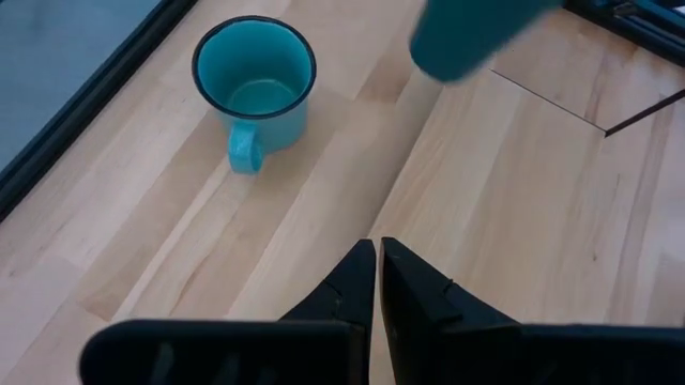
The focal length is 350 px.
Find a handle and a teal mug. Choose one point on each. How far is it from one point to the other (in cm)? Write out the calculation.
Handle: at (246, 154), depth: about 32.6 cm
Teal mug: at (253, 58), depth: about 37.9 cm
Gap across the image: about 11.2 cm
Depth gap = 37.9 - 32.6 = 5.3 cm
Total distance = sqrt(gap across the image^2 + depth gap^2) = sqrt(11.2^2 + 5.3^2) = 12.4 cm
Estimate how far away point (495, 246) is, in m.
0.358
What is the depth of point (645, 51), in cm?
52.5
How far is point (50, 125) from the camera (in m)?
0.360
